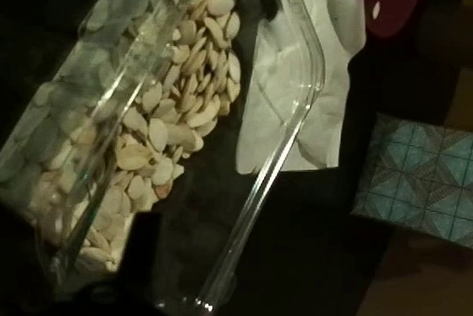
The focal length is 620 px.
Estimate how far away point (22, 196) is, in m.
0.244
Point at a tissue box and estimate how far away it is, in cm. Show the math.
Location: (437, 175)
Edges: (422, 232), (450, 129)
Span in pixels = sqrt((450 - 422)^2 + (232 - 129)^2) = 107 px
Physical span: about 10.1 cm
Depth = focal length * physical span / span in pixels = 620 * 10.1 / 107 = 58.5 cm
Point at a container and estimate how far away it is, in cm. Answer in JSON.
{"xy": [73, 150], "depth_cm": 25.4}
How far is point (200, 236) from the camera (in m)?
0.328
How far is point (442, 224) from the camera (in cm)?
58.1
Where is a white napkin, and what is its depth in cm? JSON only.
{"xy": [332, 2], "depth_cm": 47.5}
